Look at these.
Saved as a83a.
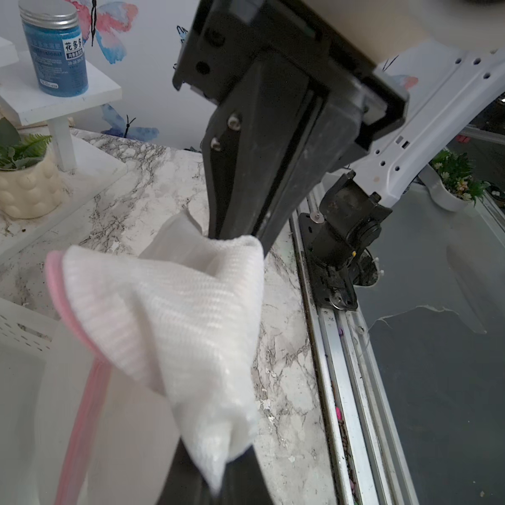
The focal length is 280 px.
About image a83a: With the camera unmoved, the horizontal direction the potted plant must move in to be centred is right.
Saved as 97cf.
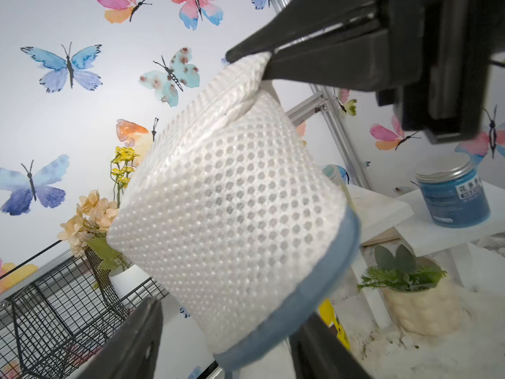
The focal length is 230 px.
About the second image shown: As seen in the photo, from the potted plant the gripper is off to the left.
